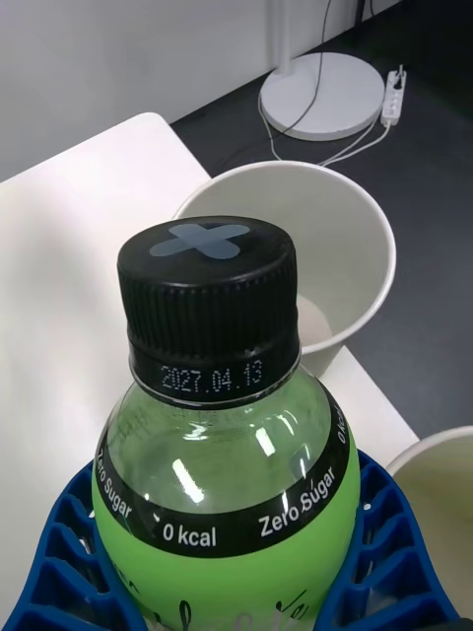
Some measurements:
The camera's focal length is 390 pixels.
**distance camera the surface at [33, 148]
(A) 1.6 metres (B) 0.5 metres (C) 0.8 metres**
(A)

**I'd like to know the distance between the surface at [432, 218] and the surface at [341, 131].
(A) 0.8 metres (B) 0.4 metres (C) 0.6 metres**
(C)

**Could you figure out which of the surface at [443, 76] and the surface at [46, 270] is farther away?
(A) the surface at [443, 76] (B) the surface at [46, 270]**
(A)

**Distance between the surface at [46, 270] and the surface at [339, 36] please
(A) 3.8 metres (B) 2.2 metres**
(B)

